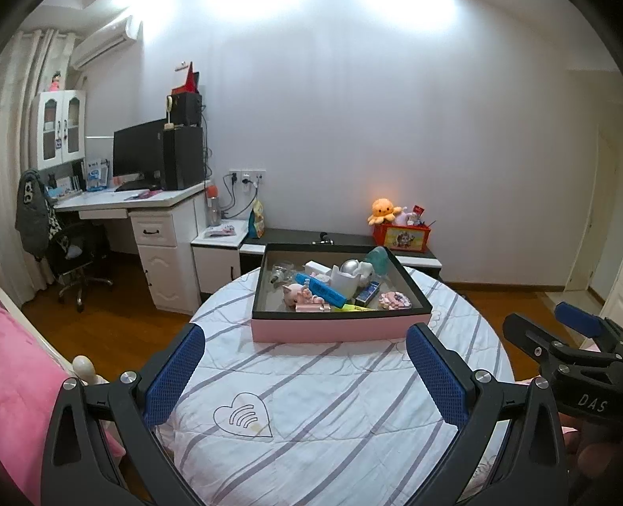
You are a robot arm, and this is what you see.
### Please give distance of the surface at (103,228) from the surface at (155,235). Use centimeters. Return JSON.
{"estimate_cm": 89.1}

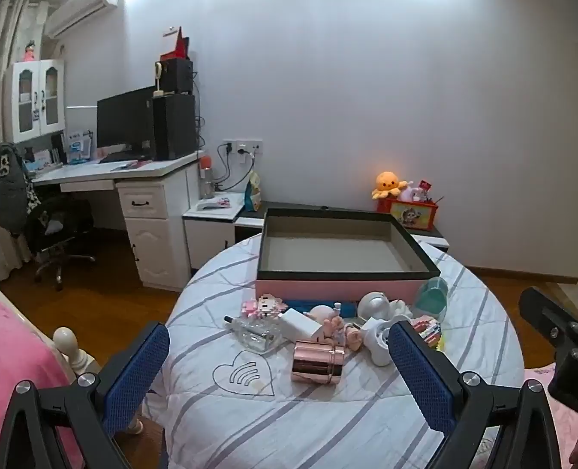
### Please give distance of the surface at (275,50) from the surface at (251,219). Use centimeters. Return JSON.
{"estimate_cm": 101.1}

